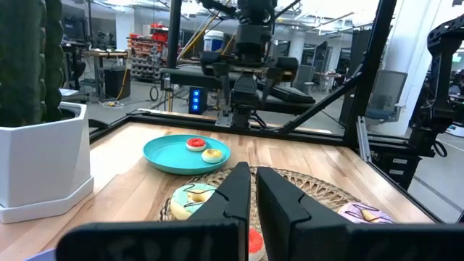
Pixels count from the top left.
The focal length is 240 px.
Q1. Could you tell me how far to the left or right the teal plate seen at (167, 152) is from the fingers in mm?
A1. 144 left

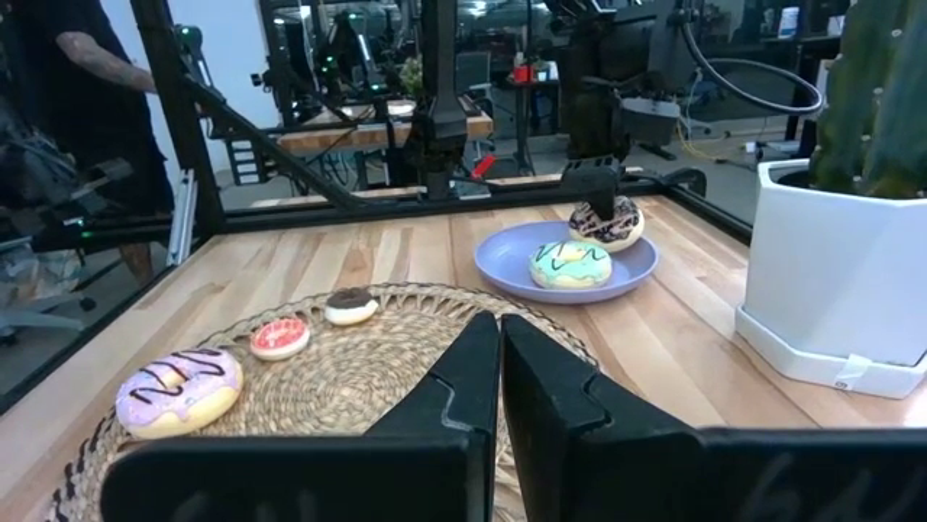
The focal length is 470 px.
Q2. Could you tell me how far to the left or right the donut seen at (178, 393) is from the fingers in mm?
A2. 208 left

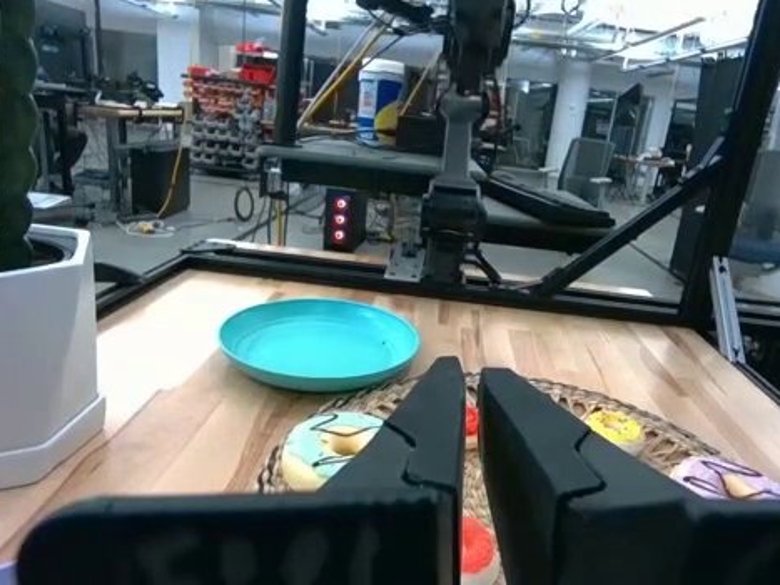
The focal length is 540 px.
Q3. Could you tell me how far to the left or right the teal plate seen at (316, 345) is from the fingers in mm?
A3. 108 left

